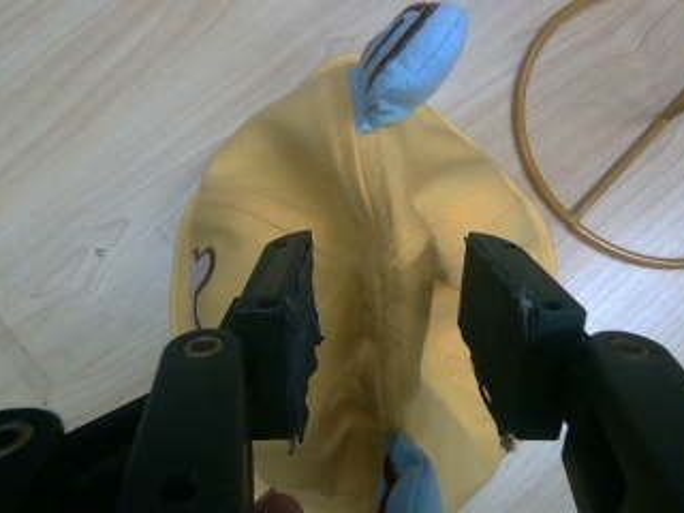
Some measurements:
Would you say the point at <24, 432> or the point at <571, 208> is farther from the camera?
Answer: point at <571, 208>
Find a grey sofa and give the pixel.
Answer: not visible
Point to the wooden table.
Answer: <54, 137>
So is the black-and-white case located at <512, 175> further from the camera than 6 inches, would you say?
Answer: not in frame
